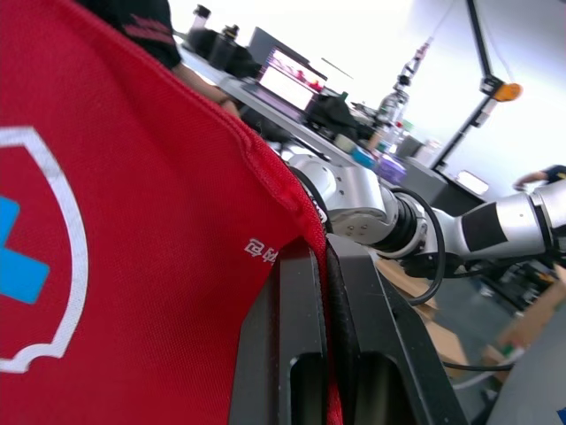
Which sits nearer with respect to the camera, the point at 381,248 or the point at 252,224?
the point at 252,224

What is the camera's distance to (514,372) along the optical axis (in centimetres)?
31.6

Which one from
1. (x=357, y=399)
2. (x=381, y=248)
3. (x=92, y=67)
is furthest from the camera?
(x=381, y=248)

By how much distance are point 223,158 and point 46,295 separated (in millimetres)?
81

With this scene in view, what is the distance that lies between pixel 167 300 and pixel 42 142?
60 millimetres

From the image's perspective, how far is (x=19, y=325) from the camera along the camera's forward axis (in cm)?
11.9

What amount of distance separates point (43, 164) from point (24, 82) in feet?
0.075

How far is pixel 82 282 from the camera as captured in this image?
0.116 meters

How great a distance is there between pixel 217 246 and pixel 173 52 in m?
1.097

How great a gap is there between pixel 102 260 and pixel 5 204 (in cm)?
3.3

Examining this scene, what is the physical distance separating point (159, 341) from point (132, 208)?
0.045m

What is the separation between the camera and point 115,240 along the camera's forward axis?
111 mm

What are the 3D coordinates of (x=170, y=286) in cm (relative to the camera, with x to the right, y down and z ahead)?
(-3.7, 2.4, 11.3)

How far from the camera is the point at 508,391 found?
0.314 meters

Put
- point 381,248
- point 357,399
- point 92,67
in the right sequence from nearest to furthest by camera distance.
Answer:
point 357,399 < point 92,67 < point 381,248

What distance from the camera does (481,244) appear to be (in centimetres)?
35.7

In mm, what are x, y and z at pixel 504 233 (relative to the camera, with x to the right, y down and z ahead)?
(221, 19, 346)

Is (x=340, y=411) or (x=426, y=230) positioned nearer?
(x=340, y=411)

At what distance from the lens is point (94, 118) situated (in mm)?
98

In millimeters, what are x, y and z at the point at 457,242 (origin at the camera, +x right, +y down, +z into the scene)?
(183, 30, 367)

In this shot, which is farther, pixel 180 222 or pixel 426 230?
pixel 426 230

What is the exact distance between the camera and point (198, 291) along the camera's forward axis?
111mm

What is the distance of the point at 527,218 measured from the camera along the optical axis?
337mm
